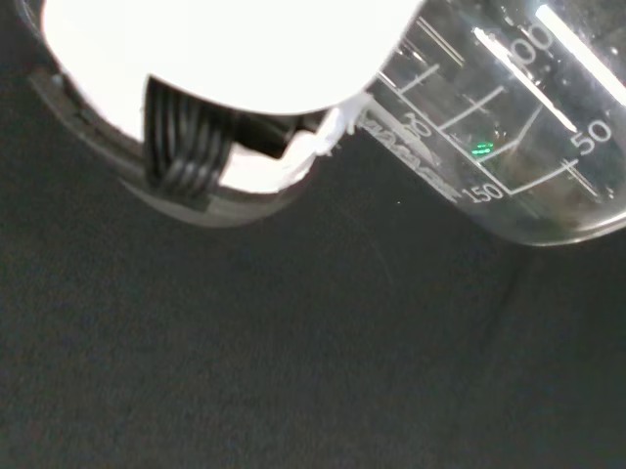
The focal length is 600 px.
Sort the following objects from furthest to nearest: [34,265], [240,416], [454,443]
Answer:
[454,443] > [240,416] > [34,265]

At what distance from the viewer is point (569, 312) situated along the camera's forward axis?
33.4cm

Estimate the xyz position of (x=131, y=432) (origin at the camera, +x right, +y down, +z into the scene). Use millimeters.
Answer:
(-75, 81, 247)

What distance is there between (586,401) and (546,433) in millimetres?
32

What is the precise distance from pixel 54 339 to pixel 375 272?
14.1 cm

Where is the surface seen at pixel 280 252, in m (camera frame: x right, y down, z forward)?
(-0.016, 0.008, 0.264)

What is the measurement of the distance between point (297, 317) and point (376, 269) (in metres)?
0.04

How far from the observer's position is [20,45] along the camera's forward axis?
0.713 ft

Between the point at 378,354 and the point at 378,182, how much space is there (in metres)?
0.08

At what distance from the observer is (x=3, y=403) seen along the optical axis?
0.23 metres

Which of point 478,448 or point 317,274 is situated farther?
point 478,448

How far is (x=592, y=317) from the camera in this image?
341 mm

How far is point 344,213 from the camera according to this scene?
275 mm

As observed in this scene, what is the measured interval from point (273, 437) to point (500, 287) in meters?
0.14

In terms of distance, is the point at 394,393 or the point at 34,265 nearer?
the point at 34,265

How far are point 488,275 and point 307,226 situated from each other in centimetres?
10.5

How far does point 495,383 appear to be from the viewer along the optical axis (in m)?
0.32

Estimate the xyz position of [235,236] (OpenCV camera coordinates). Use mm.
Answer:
(-35, 1, 256)

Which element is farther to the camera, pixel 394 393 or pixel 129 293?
pixel 394 393

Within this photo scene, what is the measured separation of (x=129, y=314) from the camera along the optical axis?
24.2 centimetres

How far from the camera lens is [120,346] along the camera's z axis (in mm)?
242

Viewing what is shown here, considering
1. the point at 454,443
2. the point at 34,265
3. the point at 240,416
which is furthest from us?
the point at 454,443

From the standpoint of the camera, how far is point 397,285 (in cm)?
29.0
